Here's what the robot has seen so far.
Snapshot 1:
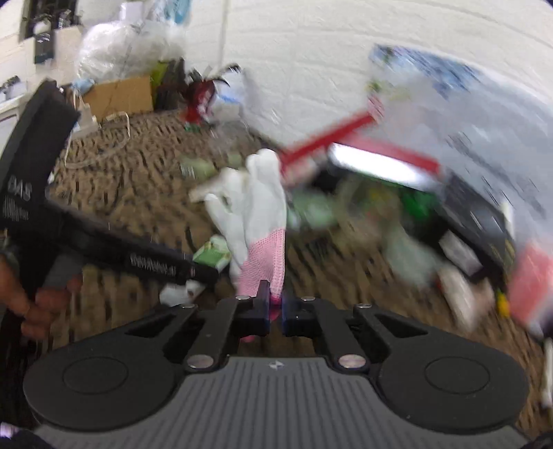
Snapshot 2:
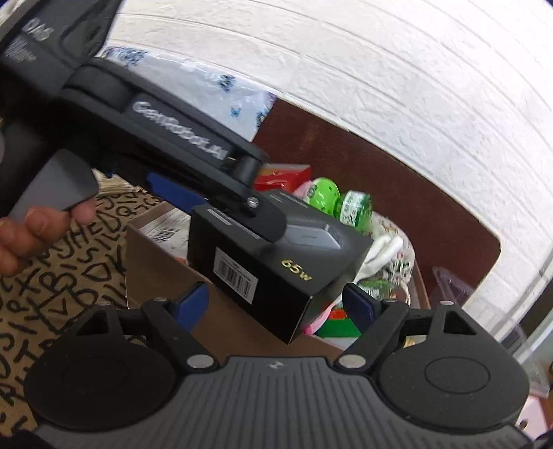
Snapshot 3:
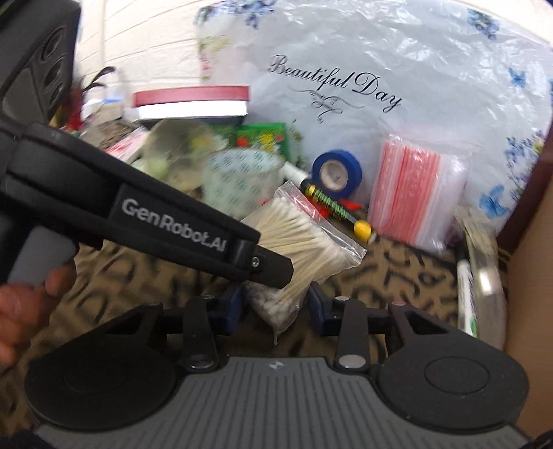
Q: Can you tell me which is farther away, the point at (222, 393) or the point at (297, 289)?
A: the point at (297, 289)
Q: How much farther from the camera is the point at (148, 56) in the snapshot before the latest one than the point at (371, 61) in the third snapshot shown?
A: 17.0 centimetres
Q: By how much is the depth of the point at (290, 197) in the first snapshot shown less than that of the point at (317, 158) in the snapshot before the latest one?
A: 6.0 centimetres
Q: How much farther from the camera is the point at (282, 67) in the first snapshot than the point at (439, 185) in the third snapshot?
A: 26.8 centimetres
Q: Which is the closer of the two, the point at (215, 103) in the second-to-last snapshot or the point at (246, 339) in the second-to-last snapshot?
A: the point at (246, 339) in the second-to-last snapshot
